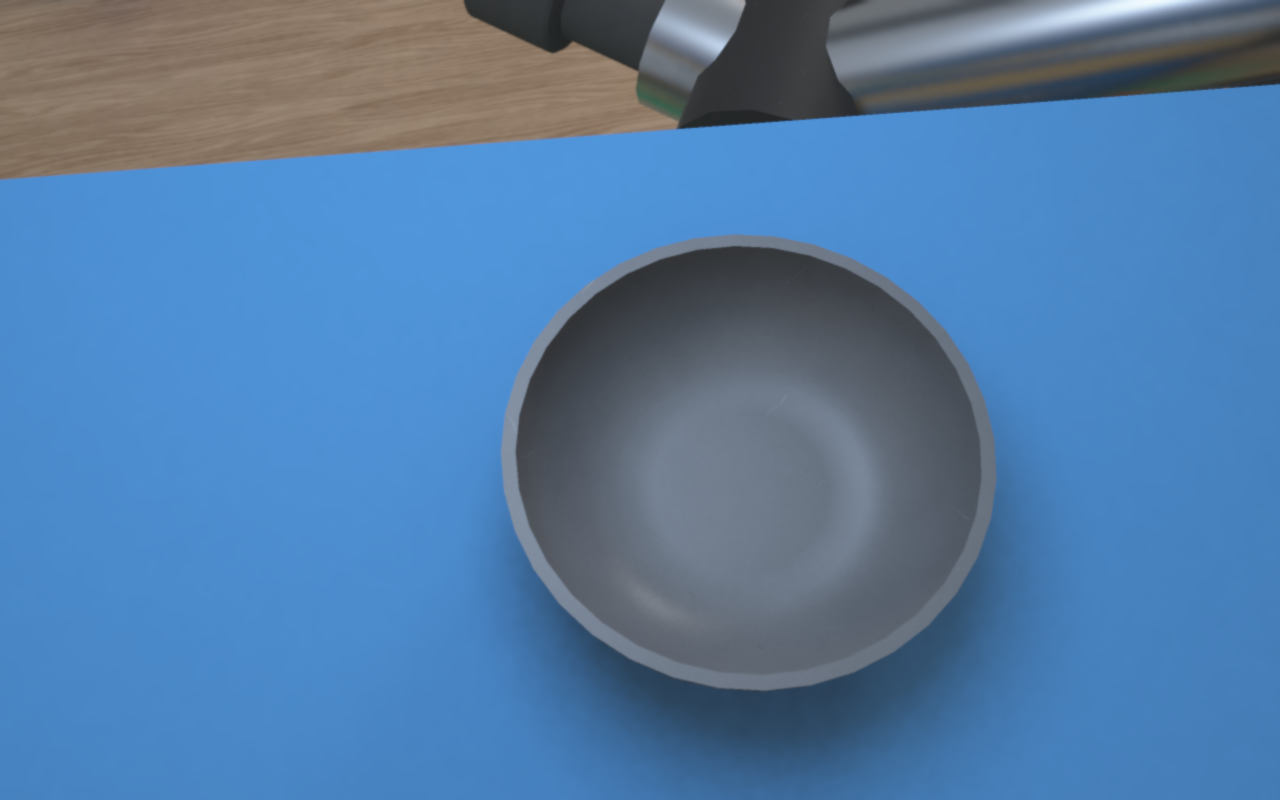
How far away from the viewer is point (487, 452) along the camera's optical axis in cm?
32.1

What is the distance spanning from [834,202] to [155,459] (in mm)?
173

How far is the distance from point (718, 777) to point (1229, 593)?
0.390ft

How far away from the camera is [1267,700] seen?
0.975 feet

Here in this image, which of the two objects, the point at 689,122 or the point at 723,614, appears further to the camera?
the point at 689,122

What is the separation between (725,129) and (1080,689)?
16.0 cm

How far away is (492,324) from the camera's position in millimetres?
335

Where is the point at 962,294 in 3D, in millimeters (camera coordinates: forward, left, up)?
(339, -77, 25)

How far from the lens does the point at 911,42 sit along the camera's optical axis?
652 millimetres

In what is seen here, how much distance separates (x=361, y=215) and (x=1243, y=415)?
21.5 centimetres

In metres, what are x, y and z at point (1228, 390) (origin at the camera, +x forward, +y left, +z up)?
(0.328, -0.137, 0.002)

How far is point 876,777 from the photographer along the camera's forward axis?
29.0 centimetres

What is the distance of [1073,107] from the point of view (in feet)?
1.189

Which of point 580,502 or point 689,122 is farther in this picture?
point 689,122

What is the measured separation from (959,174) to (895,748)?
145 mm

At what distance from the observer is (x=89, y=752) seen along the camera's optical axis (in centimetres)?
29.2

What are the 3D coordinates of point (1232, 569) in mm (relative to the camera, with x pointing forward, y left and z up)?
(309, -130, -37)

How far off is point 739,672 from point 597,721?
0.116 ft

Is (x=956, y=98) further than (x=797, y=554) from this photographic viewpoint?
Yes

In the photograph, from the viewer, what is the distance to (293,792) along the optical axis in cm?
28.8

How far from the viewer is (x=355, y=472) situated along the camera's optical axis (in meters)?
0.319
